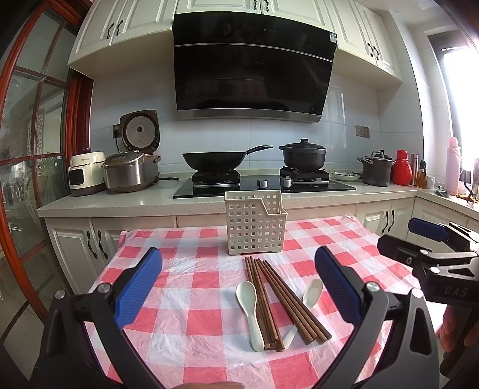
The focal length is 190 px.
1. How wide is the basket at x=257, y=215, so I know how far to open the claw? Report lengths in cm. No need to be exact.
14 centimeters
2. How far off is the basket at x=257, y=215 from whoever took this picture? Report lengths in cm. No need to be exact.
43 centimeters
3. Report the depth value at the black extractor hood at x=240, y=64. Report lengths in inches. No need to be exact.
32 inches
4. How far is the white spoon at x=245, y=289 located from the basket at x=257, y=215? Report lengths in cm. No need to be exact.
18 centimeters
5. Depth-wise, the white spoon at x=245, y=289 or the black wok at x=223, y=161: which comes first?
The white spoon
